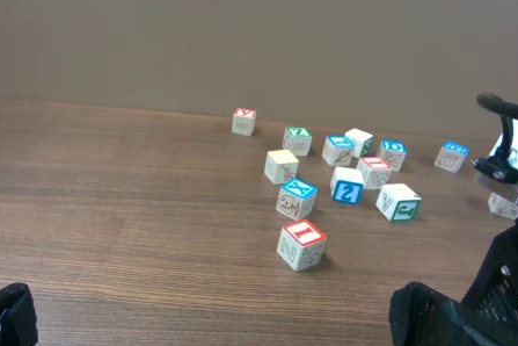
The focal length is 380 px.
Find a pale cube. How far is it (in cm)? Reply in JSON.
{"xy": [303, 239], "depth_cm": 33.0}
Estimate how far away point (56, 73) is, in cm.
59.2
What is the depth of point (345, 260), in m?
0.357
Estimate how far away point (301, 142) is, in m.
0.517
